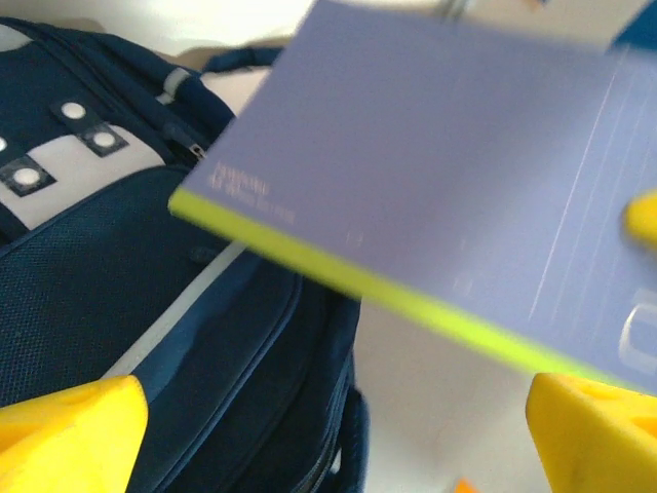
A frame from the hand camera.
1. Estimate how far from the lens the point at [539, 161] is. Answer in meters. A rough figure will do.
0.17
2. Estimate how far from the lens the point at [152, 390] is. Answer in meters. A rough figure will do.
0.22
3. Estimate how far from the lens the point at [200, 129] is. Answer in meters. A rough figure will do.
0.35
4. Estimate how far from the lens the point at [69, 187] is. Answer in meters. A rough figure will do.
0.27
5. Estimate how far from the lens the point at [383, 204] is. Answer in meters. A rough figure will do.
0.18
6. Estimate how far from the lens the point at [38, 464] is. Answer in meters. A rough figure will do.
0.06
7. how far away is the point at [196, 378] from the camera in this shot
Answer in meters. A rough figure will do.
0.23
